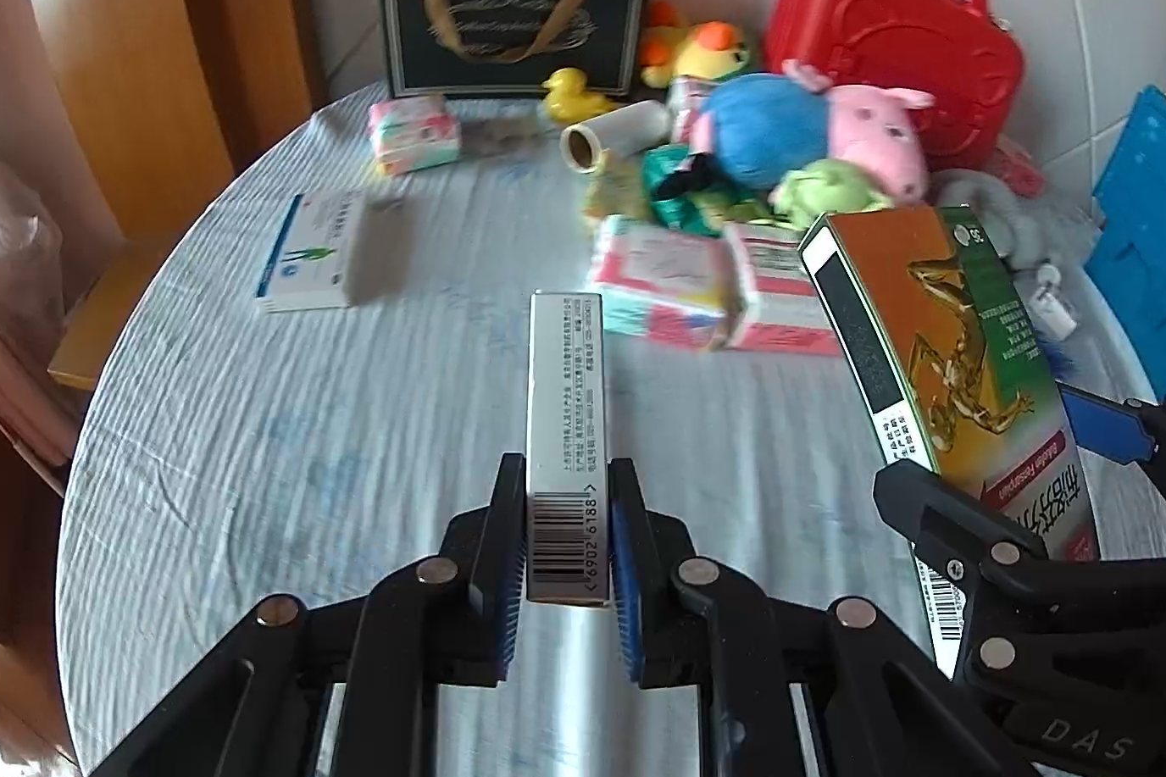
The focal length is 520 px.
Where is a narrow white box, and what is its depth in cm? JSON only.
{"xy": [565, 409], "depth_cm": 11.4}
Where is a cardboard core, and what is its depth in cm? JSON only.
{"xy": [613, 136], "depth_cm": 43.8}
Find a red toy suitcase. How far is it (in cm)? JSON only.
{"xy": [893, 37], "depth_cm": 35.3}
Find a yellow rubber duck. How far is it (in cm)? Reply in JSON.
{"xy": [570, 95], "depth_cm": 49.8}
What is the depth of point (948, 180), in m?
0.355
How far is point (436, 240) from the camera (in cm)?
40.5
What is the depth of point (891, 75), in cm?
38.5
